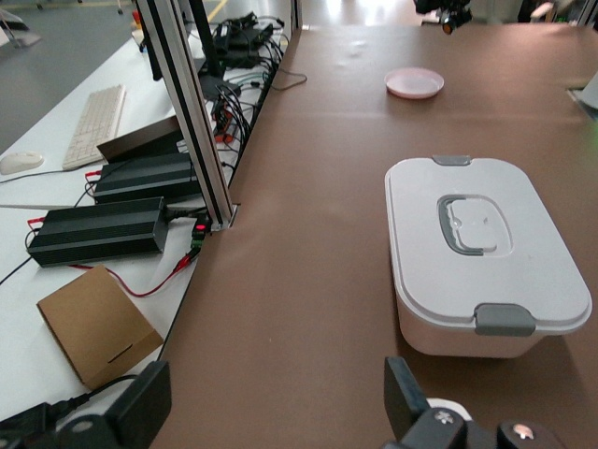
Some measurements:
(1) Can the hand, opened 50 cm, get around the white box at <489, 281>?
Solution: yes
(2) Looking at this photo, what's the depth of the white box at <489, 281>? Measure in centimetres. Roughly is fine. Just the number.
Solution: 46
